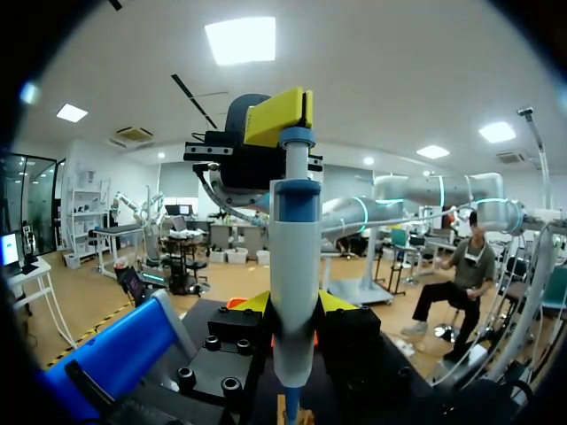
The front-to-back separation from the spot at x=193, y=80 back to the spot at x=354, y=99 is 52 cm.
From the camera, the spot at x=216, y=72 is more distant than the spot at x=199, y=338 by 101 cm.
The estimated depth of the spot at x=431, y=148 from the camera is 297 cm.
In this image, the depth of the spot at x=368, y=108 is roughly 217 cm.
